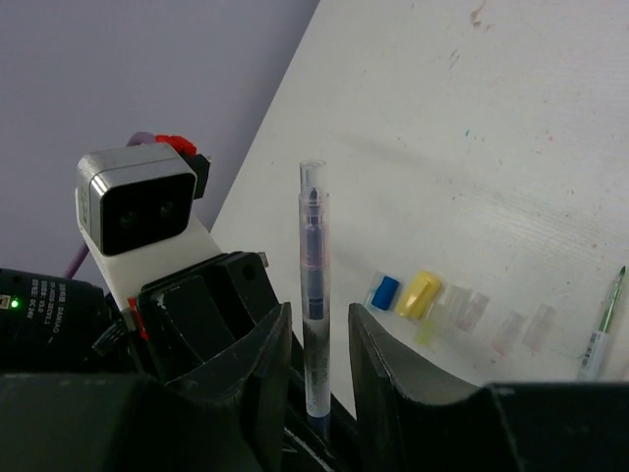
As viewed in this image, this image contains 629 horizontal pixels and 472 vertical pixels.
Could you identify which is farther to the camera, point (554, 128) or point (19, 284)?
point (554, 128)

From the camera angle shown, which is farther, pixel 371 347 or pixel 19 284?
pixel 19 284

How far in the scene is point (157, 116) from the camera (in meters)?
0.576

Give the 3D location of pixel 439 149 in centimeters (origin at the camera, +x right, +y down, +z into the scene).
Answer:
(11.5, -9.0, 37.6)

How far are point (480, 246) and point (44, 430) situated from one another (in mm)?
333

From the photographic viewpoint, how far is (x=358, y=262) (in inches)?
16.36

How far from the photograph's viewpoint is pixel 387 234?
0.397m

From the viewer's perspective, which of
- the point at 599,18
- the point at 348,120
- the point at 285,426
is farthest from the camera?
the point at 348,120

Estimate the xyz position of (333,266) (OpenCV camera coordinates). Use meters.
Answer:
(0.013, 0.028, 0.439)

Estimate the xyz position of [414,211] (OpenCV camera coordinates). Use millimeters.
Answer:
(90, -30, 380)

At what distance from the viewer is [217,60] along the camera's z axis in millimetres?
589

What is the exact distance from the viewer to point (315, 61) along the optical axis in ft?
1.846

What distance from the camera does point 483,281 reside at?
0.316 m

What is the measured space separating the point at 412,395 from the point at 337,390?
1.146 feet

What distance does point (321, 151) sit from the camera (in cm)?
50.3

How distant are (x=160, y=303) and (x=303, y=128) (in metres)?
0.430

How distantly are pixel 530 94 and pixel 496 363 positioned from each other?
225mm

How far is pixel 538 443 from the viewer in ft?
0.101

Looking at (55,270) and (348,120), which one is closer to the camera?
(348,120)

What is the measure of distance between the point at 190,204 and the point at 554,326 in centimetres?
25.8

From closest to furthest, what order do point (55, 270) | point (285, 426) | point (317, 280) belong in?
point (317, 280)
point (285, 426)
point (55, 270)

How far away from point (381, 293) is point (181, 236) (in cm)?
22.3

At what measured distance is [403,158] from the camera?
0.406m
